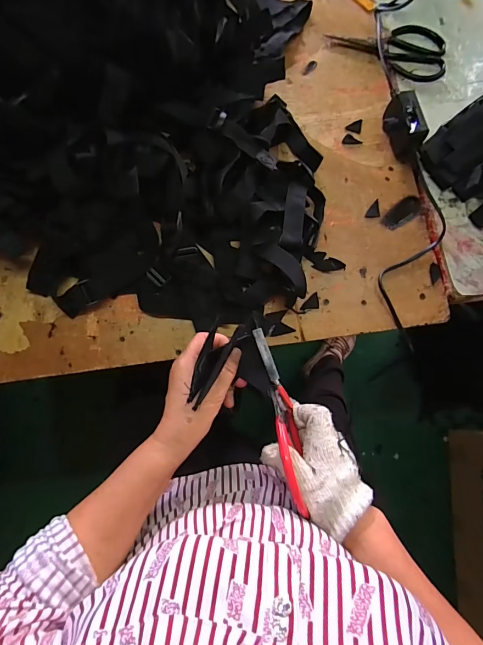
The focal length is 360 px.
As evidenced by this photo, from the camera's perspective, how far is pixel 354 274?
482 millimetres

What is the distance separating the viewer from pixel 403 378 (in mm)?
1121

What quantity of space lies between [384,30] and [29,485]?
1.316m

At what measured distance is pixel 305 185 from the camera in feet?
1.555

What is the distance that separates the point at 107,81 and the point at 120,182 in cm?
10.4

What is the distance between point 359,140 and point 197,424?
1.468ft

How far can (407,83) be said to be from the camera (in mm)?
534

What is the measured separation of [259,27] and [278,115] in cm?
12.1

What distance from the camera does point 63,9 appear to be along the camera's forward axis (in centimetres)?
33.8

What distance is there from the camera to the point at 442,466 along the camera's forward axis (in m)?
1.074

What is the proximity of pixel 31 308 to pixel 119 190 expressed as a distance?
0.188m

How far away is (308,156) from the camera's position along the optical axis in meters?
0.498

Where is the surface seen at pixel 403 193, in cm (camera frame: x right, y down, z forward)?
(22.8, -18.1, 50.5)

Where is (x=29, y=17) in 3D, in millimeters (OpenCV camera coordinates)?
(-201, -290, 342)

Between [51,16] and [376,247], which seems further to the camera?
[376,247]

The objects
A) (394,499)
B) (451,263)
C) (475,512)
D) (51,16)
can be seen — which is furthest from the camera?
(394,499)

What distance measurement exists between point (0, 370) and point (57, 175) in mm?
240

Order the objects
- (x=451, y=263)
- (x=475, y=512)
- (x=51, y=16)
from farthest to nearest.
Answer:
(x=475, y=512) > (x=451, y=263) > (x=51, y=16)

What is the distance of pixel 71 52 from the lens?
367 mm

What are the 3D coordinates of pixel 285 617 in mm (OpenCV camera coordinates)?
(28, 184, 225)

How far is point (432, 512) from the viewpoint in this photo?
1048mm

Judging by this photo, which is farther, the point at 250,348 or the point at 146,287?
the point at 146,287

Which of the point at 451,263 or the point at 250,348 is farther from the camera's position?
the point at 451,263
